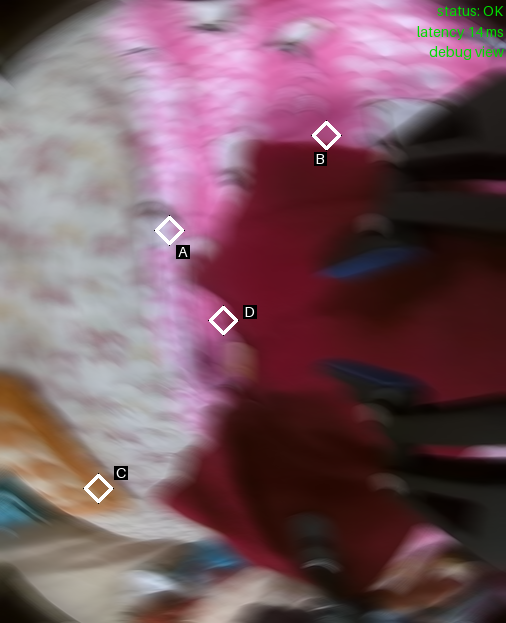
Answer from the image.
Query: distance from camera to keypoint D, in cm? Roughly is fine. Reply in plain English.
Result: Around 25 cm.
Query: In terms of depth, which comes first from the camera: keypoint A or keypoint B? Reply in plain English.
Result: Looks like keypoint B.
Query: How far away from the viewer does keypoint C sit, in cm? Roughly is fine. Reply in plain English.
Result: About 29 cm.
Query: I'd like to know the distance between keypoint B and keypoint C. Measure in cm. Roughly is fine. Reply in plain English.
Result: approx 60 cm
